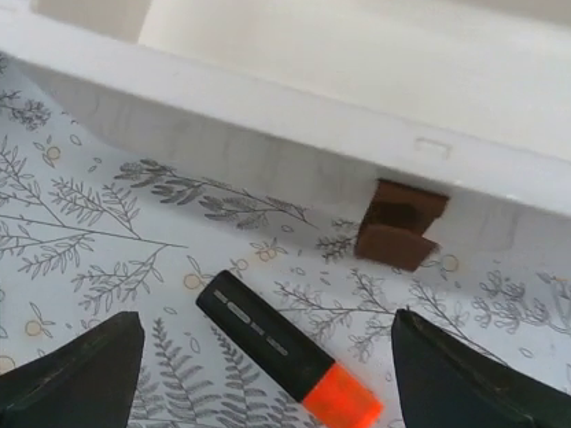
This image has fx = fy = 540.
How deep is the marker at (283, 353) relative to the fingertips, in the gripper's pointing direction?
Approximately 2.0 in.

